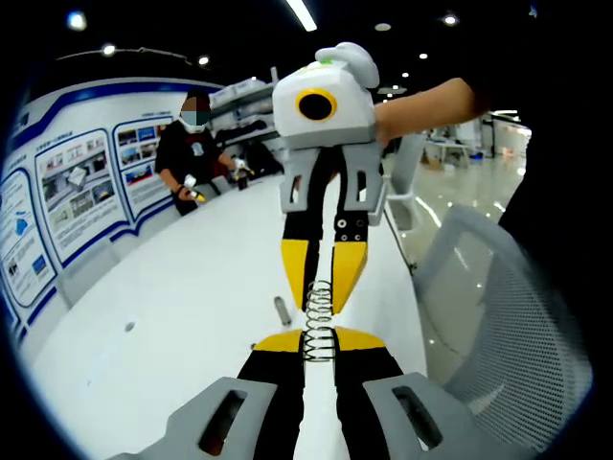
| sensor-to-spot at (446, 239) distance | 28.7 centimetres |
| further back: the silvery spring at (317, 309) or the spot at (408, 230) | the spot at (408, 230) |
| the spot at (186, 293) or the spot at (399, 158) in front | the spot at (186, 293) |
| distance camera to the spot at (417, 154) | 92.8 centimetres |
